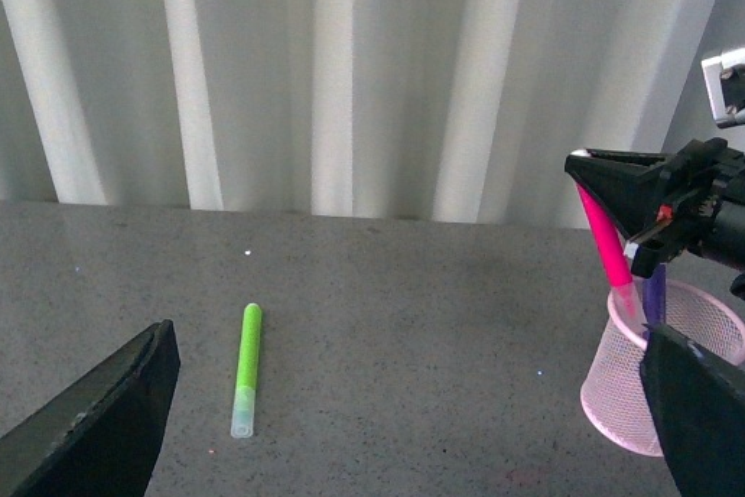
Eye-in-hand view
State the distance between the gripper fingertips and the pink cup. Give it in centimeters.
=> The Euclidean distance from the gripper fingertips to the pink cup is 36.1 centimetres.
